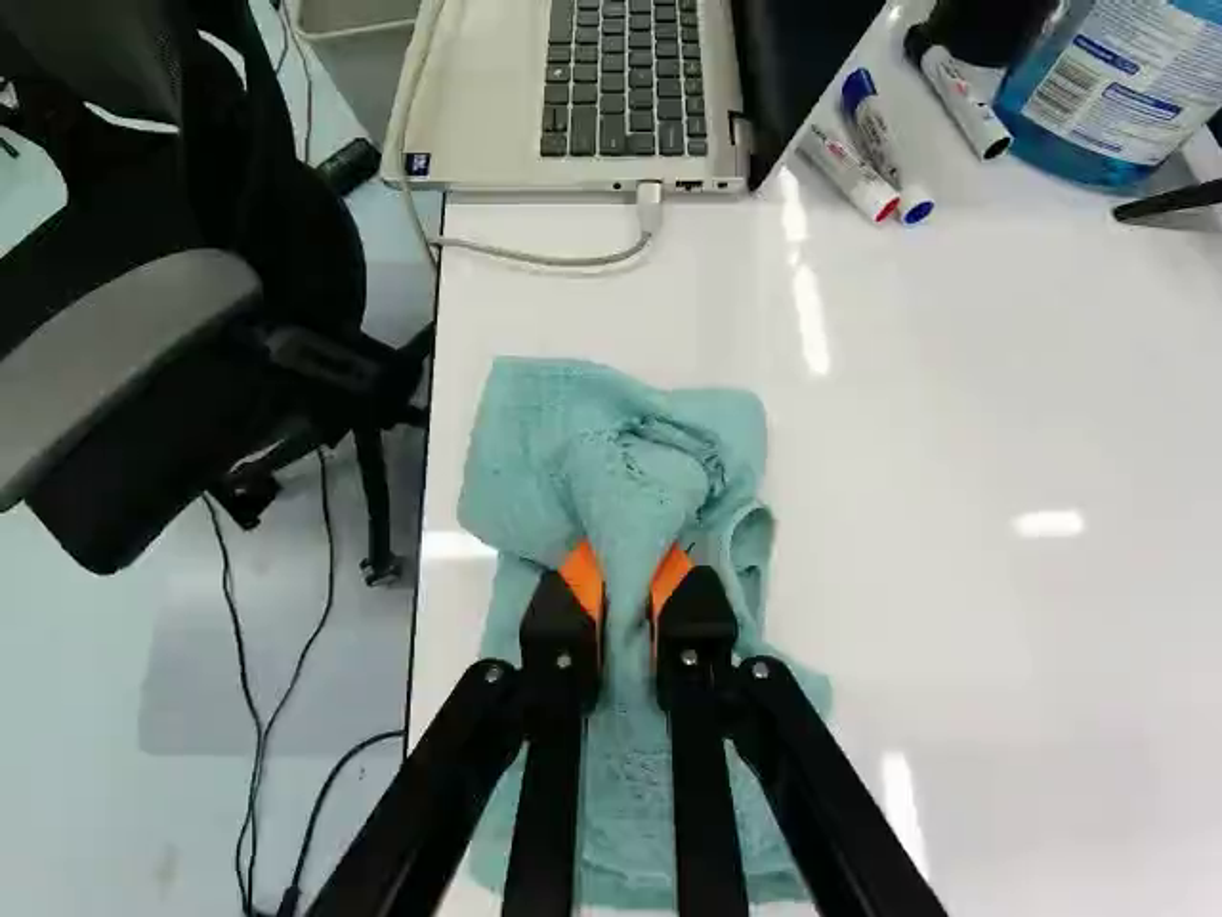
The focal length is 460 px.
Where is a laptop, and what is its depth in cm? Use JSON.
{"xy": [497, 96], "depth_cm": 28.7}
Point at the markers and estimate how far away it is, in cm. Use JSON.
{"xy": [967, 106], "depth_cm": 29.0}
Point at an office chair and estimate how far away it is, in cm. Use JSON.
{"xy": [117, 375], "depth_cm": 29.3}
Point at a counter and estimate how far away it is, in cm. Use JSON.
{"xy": [1033, 707], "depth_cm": 19.7}
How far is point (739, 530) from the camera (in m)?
0.190
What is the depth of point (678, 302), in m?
0.256
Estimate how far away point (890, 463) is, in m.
0.230
